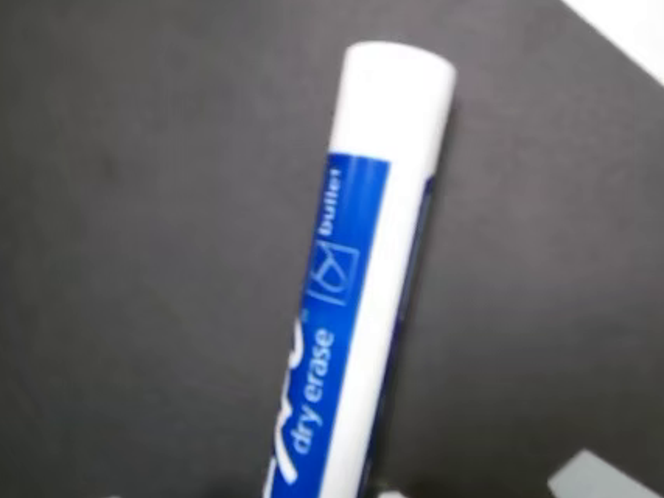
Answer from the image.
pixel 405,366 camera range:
9.4cm
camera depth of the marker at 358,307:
8.0cm
